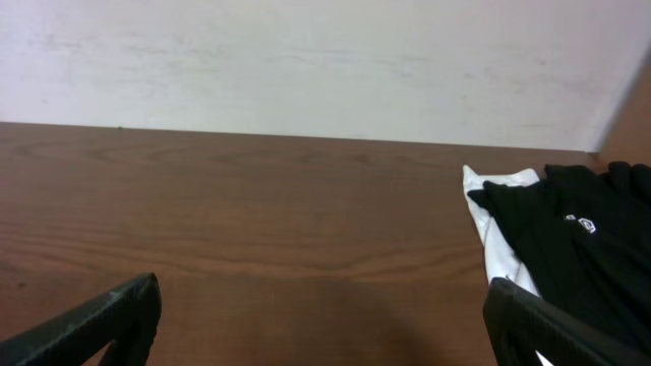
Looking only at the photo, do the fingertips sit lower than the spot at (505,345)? No.
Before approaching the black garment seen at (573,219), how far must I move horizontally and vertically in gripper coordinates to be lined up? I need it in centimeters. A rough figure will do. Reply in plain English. Aligning the claw with the black garment seen at (573,219) in gripper coordinates takes 28 centimeters right and 12 centimeters down.
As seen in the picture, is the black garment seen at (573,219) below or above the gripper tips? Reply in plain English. The black garment seen at (573,219) appears above the gripper tips in the picture.
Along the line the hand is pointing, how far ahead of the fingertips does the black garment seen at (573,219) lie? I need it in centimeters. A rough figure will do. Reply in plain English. The forward offset of the black garment from the gripper's fingertips along the tool axis is 25 centimeters.
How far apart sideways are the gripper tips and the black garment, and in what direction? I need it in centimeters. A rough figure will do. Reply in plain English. The left-right offset of the black garment with respect to the end effector is 28 centimeters right.
